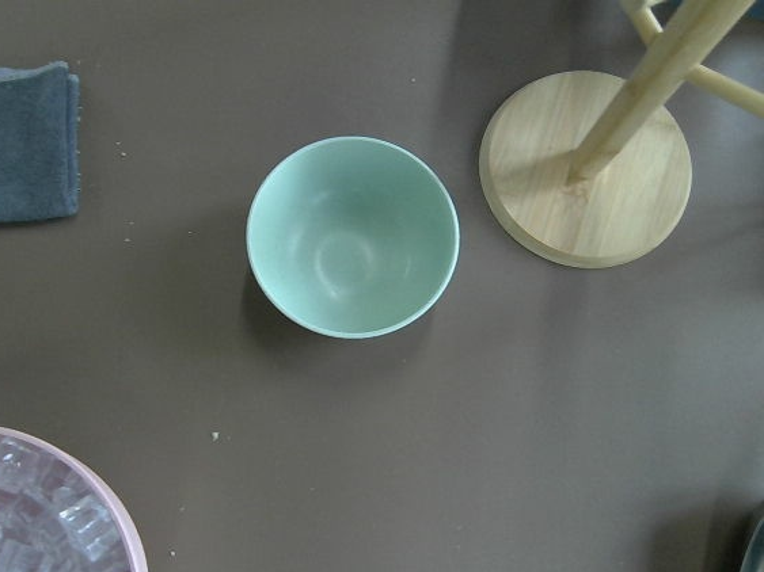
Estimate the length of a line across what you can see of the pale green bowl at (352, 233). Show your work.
Real span ~ 13.3 cm
Opposite edges: (247, 237), (457, 237)
Span in the image = 457 - 247 = 210 px
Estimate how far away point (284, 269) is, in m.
0.425
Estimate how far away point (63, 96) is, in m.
0.471
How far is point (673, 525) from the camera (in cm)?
41.0
